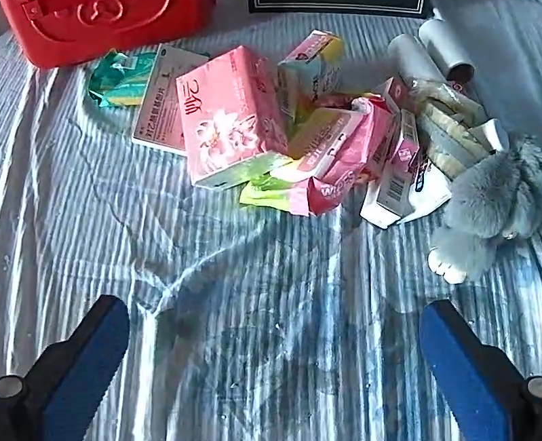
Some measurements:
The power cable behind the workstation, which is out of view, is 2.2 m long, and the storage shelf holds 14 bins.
How far is the grey plush toy near (496, 205) from where the picture was taken? In cm, please. Number only.

31.1

what is distance of the pink tissue pack near (235, 117) to the camera
In cm, please. Number only.

36.4

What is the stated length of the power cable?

2.2 m

Need depth of the striped blue sheet near (273, 409) from the camera. In cm, please. Number only.

31.4

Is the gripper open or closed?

It is open.

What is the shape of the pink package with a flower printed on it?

The pink package with the flower is shaped like a rectangular box.

For this image, determine the depth of the spot at (222, 250). In cm, please. Number only.

38.8

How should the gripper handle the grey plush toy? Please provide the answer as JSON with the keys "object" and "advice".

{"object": "grey plush toy", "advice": "Grasp it gently around the body, as it is soft and will compress."}

